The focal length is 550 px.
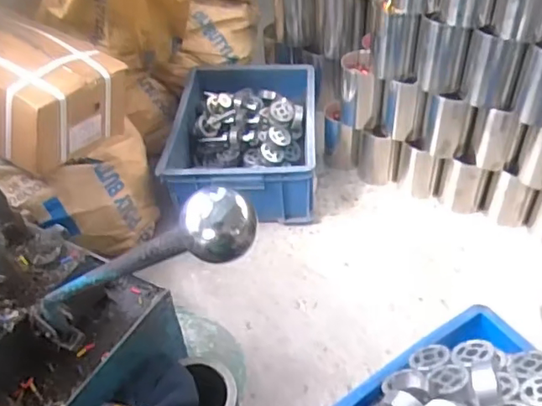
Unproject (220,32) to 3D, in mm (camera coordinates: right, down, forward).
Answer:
(-120, -405, 1317)

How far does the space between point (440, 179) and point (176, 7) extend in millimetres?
625

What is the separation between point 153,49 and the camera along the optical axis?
1126 mm

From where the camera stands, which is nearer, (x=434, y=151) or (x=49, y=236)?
(x=49, y=236)

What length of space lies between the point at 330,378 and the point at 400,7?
2.062 feet

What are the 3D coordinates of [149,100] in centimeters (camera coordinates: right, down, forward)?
(-27.0, -22.9, 123.7)

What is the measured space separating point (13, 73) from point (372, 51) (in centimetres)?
62.1

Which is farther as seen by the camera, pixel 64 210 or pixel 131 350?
pixel 64 210

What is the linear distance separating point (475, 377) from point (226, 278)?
530 mm

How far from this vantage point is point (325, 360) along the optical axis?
2.937ft

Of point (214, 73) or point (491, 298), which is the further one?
point (214, 73)

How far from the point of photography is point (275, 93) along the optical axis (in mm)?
1229

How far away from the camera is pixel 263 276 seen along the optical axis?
1.019 meters

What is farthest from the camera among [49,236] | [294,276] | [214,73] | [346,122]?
[214,73]

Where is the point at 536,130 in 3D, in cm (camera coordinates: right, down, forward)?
(43.9, -12.0, 91.8)

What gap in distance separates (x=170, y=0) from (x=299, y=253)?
55.4cm

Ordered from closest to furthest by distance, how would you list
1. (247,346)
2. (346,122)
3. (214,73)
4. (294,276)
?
(247,346) → (294,276) → (346,122) → (214,73)

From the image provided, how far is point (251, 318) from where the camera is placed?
3.147 ft

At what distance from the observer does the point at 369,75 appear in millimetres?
1061

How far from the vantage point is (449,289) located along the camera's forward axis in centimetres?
97.7

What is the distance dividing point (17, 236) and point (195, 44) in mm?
776

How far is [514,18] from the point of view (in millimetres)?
844

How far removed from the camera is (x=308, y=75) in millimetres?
1259
